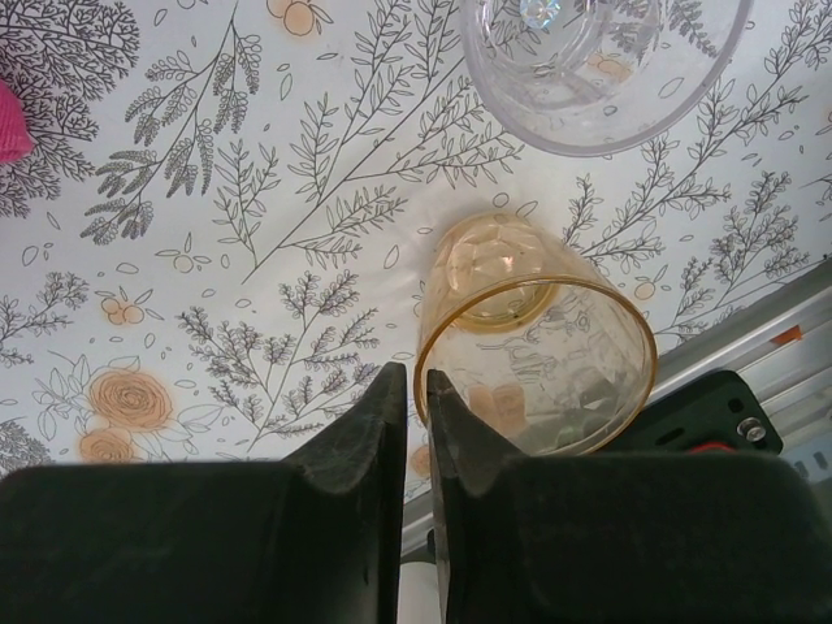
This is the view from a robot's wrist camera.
So is the magenta cloth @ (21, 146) left of the fingers, or right of them? -> left
tcp to the magenta cloth along the approach axis, how far -> 2.7 in
